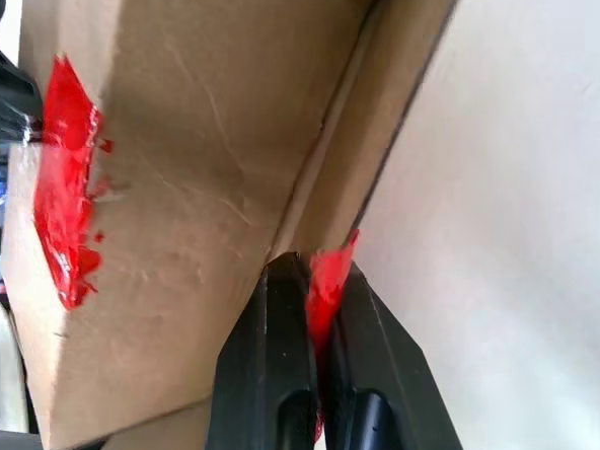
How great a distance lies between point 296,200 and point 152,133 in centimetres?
4.1

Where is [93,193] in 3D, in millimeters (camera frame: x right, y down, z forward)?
(-40, -6, 75)

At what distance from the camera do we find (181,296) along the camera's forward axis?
10.3 centimetres

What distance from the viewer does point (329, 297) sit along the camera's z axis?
66 mm

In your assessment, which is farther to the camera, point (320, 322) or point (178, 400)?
point (178, 400)

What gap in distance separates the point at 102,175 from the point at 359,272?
2.05 inches

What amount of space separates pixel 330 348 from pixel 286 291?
0.012 metres

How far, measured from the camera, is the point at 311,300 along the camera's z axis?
0.218ft

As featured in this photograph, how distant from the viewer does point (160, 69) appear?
69mm

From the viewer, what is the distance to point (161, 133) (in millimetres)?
76

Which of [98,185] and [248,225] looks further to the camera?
[248,225]

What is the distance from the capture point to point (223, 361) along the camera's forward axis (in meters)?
0.061

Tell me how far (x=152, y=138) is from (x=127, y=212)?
17 millimetres

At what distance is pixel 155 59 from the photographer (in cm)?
6.8

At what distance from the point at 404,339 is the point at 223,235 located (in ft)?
0.178

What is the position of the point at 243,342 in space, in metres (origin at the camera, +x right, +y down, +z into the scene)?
(-0.009, 0.018, 0.062)

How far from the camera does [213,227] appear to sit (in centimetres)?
9.9

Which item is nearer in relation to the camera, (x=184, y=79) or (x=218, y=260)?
(x=184, y=79)

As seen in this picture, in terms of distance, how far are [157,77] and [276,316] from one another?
4.7 centimetres

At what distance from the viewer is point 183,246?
9.6cm

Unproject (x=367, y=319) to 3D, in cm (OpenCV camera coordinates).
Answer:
(1.1, 1.6, 6.5)
